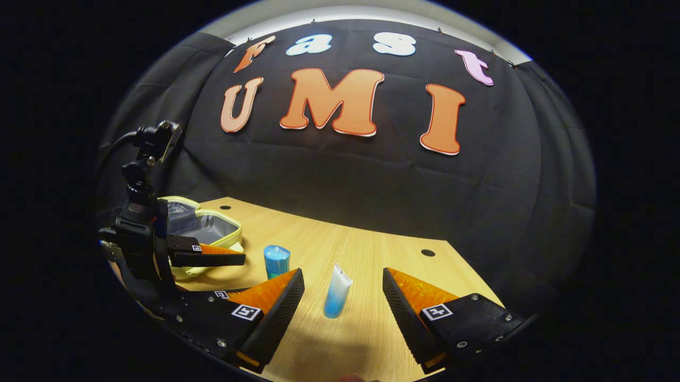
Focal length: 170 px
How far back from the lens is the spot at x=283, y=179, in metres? 0.638m
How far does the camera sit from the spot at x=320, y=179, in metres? 0.605m
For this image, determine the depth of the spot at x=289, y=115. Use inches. 21.5in
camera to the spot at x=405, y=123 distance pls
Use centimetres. 48.1cm
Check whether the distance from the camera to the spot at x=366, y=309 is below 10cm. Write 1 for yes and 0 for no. 0
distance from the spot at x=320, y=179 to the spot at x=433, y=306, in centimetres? 56.8cm
